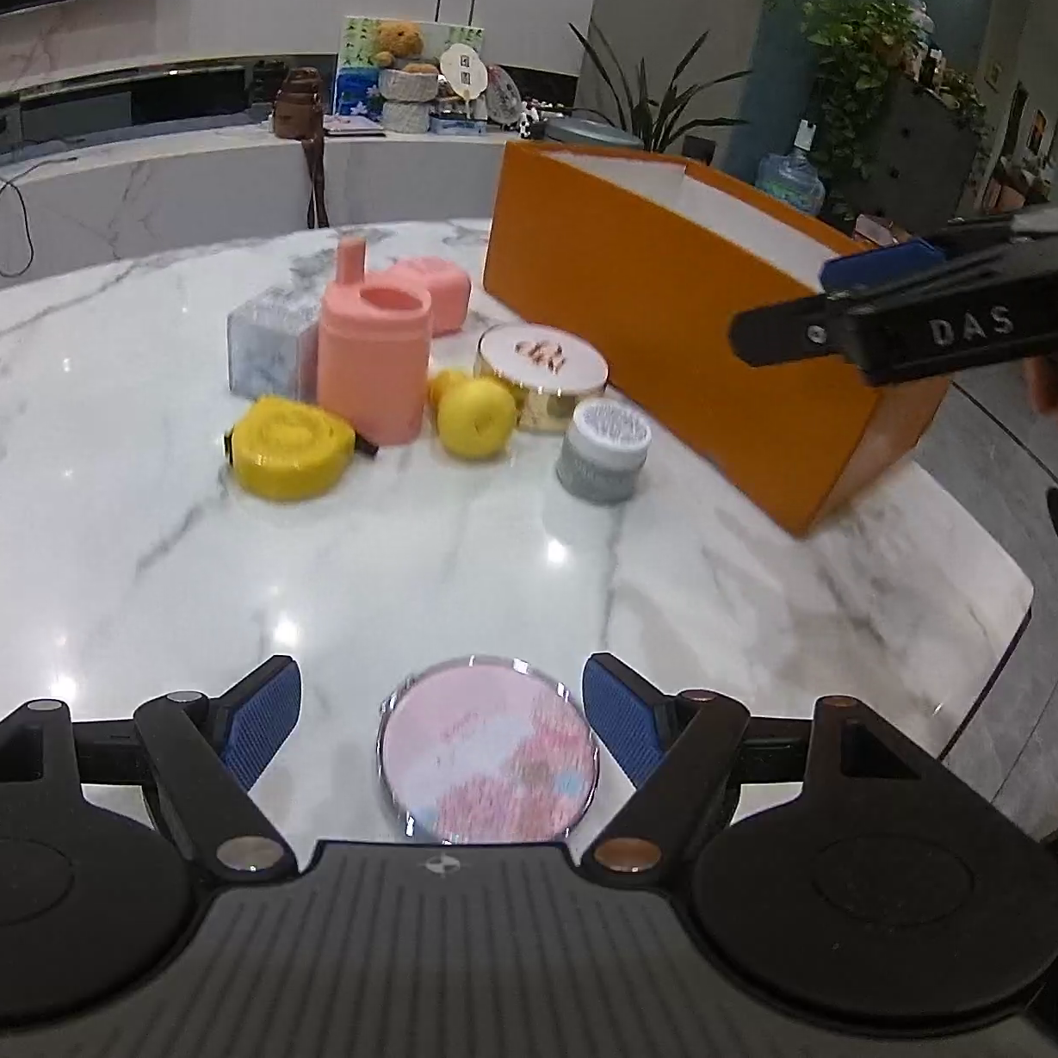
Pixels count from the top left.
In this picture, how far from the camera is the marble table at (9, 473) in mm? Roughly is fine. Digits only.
251
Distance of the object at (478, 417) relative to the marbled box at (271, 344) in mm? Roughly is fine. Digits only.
102
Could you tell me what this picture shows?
A gripper reaches over a marble table towards a round pink disc, with an orange box, a second gripper and various small items nearby.
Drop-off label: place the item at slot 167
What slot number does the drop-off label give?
The label gives slot 167.
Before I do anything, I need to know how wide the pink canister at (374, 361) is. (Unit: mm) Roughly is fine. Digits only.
49
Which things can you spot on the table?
There is an orange box, a pink container, another pink item, a marbled box, a yellow tape measure, small yellow round objects, a round case with a pale lid, a small grey jar and a round pink patterned disc.
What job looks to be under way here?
Picking up the round pink disc
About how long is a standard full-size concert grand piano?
About 2.7 metres
